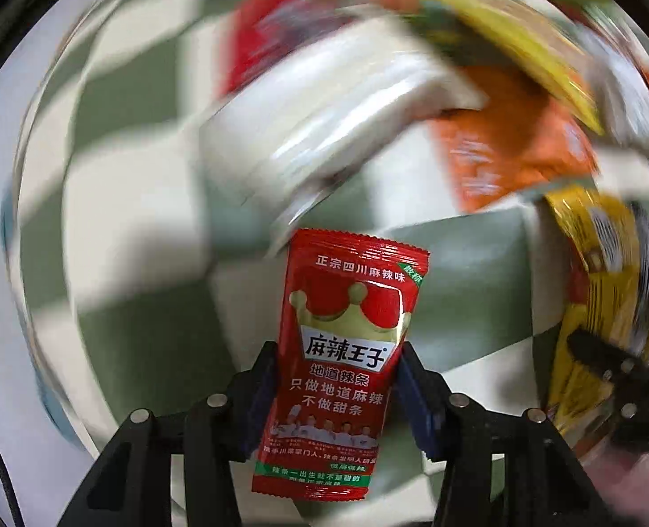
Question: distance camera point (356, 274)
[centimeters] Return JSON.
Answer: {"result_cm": 9.0}

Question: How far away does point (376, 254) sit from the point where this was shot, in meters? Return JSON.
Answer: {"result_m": 0.089}

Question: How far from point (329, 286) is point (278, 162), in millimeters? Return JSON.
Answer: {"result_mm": 49}

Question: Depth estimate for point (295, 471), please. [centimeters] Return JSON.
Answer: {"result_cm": 8.0}

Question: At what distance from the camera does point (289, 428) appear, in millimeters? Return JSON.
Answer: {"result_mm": 87}

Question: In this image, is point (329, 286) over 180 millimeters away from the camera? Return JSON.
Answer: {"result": false}

